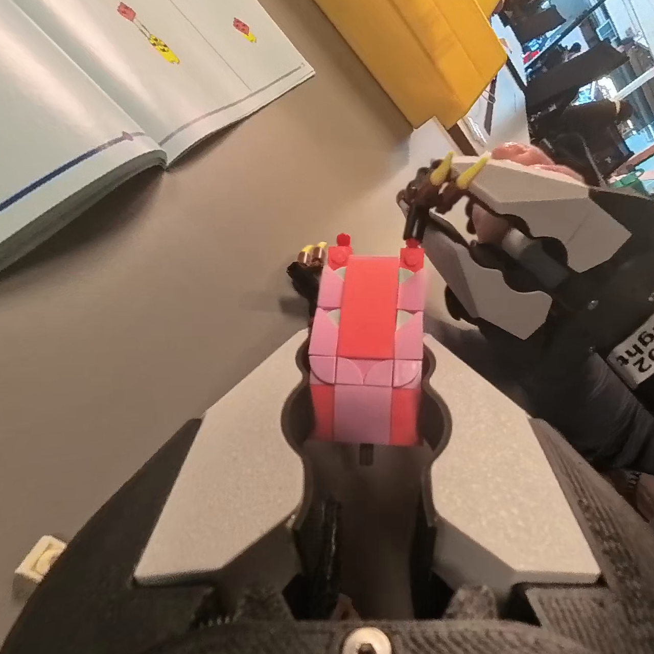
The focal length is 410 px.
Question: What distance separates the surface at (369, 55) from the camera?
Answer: 40.3 cm

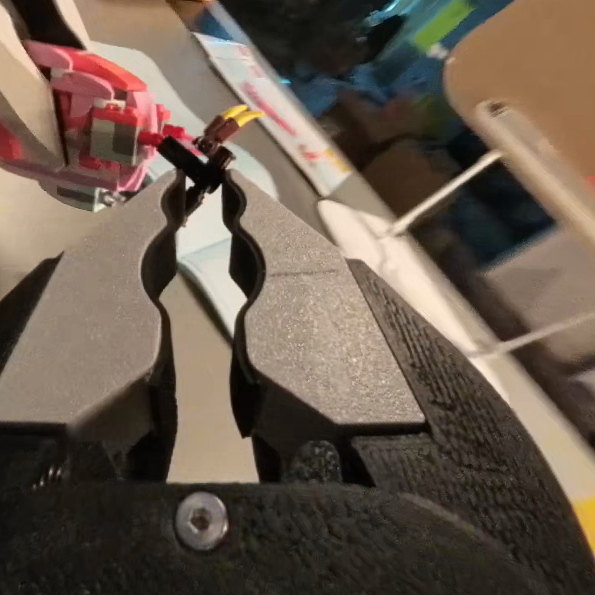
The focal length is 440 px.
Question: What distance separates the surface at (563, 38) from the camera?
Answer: 37.9 cm

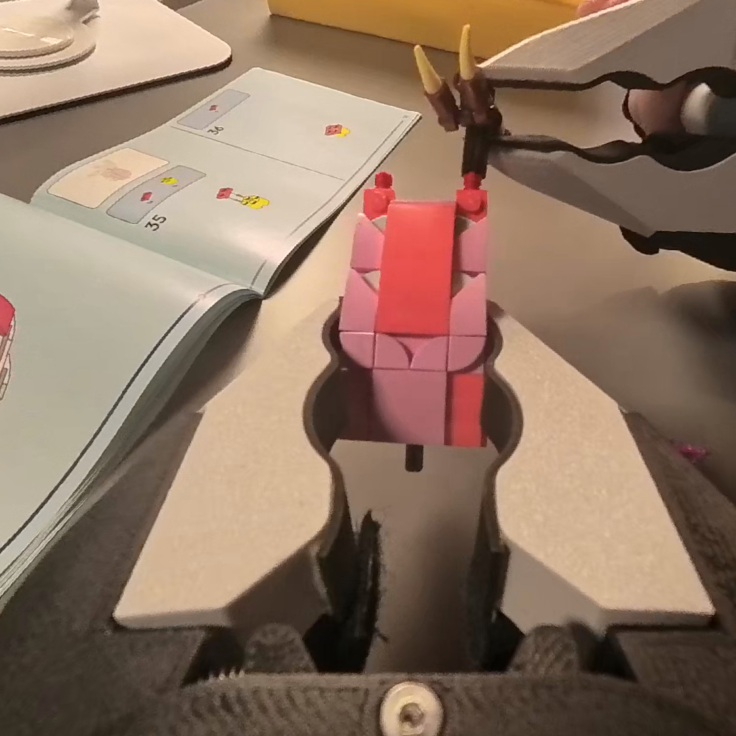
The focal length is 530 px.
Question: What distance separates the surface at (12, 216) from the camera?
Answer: 23.1 cm

